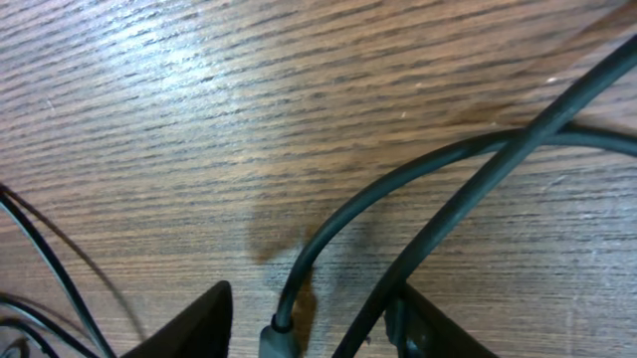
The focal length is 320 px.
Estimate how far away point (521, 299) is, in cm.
8.8
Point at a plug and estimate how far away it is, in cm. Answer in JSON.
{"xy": [282, 336], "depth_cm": 10.6}
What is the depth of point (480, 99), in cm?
7.0
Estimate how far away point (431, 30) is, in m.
0.067
